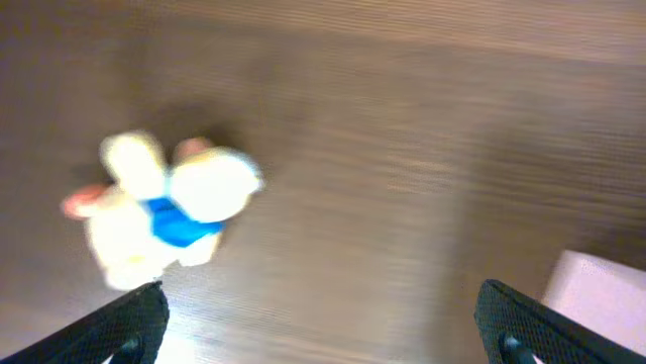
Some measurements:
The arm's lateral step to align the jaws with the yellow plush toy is 11.0 cm to the left.
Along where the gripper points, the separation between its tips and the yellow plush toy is 10.9 cm.
